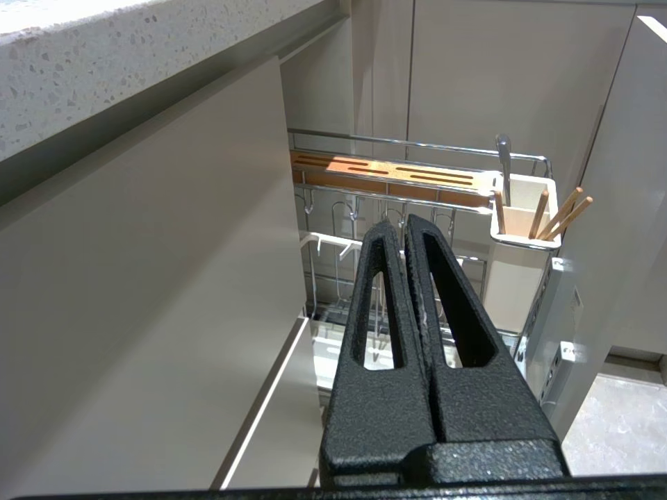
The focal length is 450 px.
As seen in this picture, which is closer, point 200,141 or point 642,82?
point 200,141

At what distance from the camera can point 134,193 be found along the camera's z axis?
0.267 metres

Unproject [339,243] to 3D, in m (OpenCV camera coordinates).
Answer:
(0.009, -0.010, 0.656)

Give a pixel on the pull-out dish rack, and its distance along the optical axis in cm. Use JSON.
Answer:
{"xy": [406, 182], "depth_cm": 62.5}

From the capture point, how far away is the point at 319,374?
839 mm

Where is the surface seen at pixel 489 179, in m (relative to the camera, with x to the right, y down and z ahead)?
(0.216, -0.098, 0.618)

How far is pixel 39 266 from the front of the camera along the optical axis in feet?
0.709

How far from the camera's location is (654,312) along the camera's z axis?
0.878 metres

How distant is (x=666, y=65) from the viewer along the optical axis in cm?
43.6

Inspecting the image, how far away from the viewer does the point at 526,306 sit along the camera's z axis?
56.5 cm

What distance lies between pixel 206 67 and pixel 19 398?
239 mm

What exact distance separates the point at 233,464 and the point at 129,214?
0.314 meters

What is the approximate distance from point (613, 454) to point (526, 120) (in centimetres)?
67.9

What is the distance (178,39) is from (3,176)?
10.9cm

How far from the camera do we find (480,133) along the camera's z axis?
780 mm

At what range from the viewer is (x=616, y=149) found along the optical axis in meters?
0.573

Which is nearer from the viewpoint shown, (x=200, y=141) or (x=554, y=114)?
(x=200, y=141)

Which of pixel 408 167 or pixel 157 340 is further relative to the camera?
pixel 408 167
